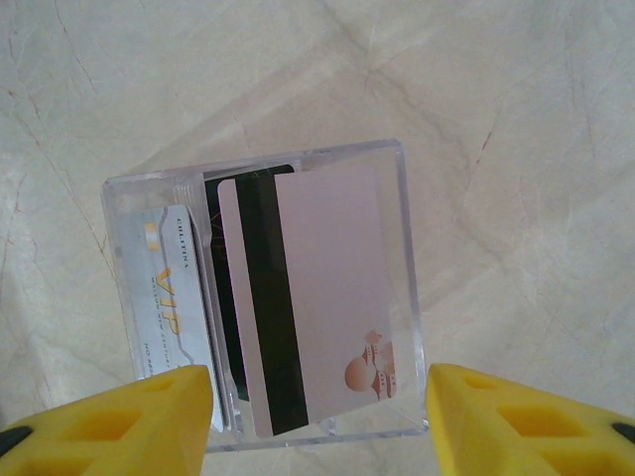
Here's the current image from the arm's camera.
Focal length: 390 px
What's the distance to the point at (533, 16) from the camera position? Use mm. 192 millimetres.
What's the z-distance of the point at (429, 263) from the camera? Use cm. 19.7 centimetres.
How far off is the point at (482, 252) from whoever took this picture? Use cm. 20.1 centimetres.
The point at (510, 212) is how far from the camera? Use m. 0.201 metres.
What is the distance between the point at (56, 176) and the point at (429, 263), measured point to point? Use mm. 179 millimetres.
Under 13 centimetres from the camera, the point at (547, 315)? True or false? False.
